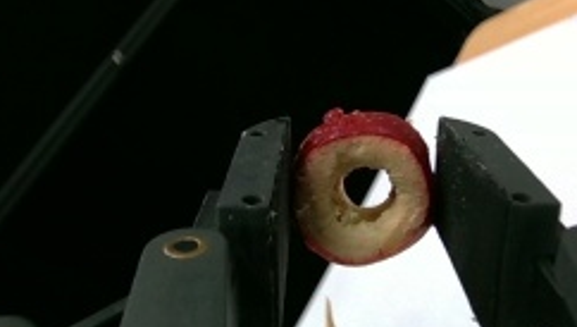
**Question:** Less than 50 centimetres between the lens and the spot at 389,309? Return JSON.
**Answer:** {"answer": true}

